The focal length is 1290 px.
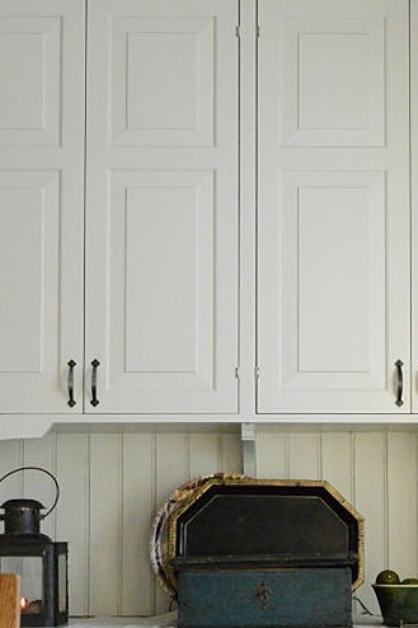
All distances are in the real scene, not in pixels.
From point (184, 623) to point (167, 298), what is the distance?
83cm

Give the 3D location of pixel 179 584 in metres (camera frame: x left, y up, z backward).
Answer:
(0.07, -0.67, -3.18)

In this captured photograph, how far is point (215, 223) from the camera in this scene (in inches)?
133

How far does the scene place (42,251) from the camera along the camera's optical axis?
3395mm

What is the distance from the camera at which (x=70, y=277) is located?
11.1 ft

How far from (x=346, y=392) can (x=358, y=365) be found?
0.08m

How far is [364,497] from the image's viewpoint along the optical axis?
3564 mm

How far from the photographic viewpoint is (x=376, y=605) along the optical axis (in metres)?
3.52

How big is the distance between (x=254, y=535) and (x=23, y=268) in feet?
3.03

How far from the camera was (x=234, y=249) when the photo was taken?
3360 mm

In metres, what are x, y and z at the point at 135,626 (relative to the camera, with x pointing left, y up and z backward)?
(0.19, -0.80, -3.29)

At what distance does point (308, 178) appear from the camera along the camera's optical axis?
3379mm

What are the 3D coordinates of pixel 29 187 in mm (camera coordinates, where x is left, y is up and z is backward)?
(462, 324, -3418)

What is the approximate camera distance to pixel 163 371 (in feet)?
10.9

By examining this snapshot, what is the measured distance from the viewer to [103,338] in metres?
3.35

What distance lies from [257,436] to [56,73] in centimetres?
112

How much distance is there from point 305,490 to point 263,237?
685 mm

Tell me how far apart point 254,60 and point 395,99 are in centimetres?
38
